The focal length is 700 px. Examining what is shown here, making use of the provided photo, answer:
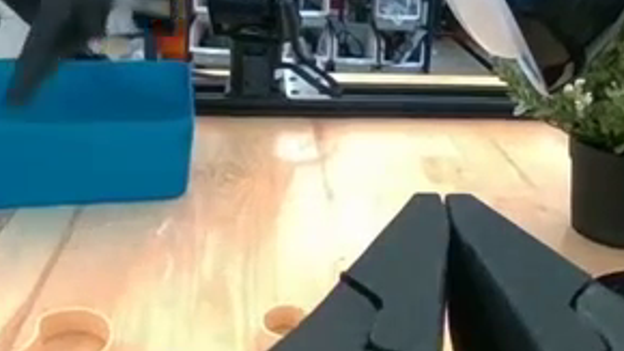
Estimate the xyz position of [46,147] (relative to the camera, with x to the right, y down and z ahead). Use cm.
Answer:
(-19.0, -2.1, 51.8)

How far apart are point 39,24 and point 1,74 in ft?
0.920

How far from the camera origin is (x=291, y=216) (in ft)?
1.779

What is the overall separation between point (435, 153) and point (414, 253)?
1.953ft

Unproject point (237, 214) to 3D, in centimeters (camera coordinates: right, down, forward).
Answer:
(-5.5, 2.8, 54.4)

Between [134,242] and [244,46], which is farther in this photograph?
[244,46]

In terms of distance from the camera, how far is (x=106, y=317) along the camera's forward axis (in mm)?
421

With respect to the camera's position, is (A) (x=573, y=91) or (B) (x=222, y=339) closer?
(B) (x=222, y=339)

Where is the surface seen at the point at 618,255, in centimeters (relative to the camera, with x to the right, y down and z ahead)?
(22.3, 5.8, 49.7)

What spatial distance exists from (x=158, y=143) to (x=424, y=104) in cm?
33.5

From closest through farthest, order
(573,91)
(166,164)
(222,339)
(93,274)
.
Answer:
(222,339) < (573,91) < (93,274) < (166,164)

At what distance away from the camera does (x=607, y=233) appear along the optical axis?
19.84 inches

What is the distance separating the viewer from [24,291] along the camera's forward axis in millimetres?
442

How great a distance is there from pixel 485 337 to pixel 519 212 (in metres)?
0.499

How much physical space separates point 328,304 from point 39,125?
19.02 inches

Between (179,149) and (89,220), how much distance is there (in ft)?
0.267

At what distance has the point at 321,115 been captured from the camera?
2.485 feet

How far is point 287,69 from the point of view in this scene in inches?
31.09

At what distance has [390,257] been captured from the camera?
0.081 metres

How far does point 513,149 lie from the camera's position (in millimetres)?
684

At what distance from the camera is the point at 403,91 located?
79.7 centimetres

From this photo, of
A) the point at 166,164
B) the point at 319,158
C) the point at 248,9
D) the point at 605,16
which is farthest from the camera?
the point at 248,9

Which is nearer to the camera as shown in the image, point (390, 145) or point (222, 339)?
point (222, 339)
